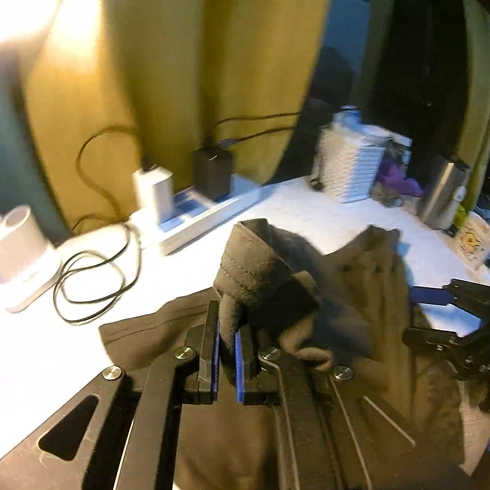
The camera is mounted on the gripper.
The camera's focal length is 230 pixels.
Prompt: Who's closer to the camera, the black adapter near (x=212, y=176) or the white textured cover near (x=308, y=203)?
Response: The black adapter.

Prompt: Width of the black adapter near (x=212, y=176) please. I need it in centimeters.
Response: 5 cm.

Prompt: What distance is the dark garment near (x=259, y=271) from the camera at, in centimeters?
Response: 10 cm.

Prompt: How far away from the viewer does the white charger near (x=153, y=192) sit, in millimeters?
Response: 242 mm.

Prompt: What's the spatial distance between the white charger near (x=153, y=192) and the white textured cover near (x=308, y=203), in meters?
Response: 0.25 m.

